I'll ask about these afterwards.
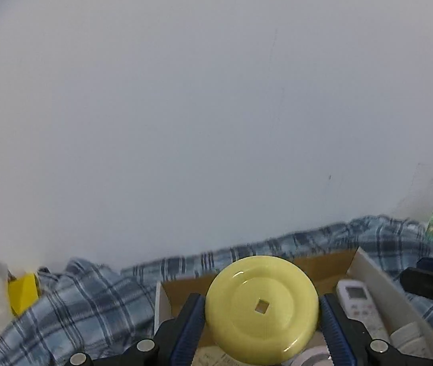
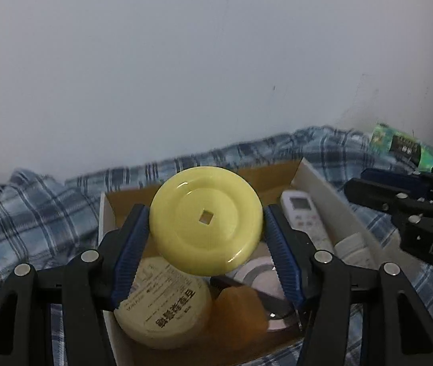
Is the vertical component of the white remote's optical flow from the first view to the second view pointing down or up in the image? up
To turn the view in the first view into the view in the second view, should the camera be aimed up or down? down
